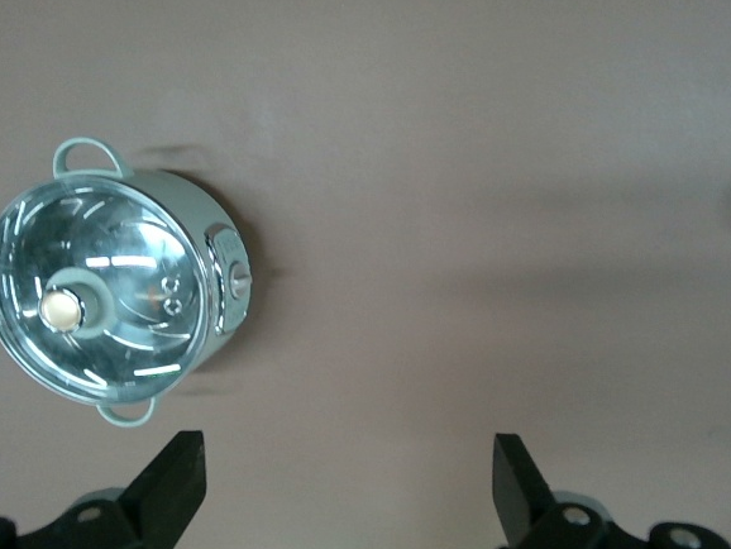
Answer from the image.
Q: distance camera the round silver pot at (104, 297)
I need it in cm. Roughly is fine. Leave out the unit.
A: 48
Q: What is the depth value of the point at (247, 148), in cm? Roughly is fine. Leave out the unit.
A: 59
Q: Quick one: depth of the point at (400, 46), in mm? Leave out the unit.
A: 552
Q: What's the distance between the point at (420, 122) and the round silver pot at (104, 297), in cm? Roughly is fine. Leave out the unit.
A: 38
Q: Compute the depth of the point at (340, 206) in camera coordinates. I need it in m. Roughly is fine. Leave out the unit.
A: 0.60
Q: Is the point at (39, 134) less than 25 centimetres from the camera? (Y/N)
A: N
